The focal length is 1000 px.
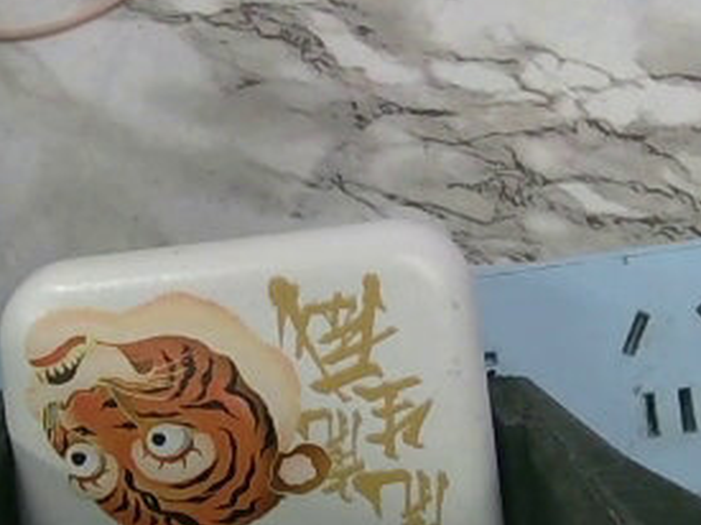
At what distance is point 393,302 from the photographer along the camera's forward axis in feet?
0.37

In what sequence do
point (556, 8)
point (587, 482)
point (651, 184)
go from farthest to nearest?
point (556, 8), point (651, 184), point (587, 482)

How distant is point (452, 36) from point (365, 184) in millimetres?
51

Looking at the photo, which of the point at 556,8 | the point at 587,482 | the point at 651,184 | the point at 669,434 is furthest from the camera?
the point at 556,8

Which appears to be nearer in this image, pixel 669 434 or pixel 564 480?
pixel 564 480

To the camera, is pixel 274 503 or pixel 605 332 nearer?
pixel 274 503

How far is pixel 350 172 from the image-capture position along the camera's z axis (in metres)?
0.27

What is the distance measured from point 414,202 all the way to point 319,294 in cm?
15.9

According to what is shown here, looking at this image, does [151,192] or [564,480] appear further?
[151,192]

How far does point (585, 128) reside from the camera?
0.27 metres

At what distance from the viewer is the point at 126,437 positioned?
0.365 ft

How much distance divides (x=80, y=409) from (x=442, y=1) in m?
0.21

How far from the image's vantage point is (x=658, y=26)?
27.9cm

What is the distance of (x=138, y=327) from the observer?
112mm

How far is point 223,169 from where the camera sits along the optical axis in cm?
27.8

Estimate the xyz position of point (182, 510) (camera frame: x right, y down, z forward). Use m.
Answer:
(-0.019, 0.028, 0.111)

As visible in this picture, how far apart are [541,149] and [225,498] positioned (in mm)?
181

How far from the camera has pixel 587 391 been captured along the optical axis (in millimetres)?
170

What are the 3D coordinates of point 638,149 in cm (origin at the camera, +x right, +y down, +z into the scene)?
(7.6, -3.0, 26.7)

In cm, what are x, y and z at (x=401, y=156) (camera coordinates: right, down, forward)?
(1.4, -2.9, 27.4)

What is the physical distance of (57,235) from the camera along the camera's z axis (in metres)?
0.28

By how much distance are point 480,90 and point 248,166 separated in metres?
0.07

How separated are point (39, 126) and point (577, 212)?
155 millimetres
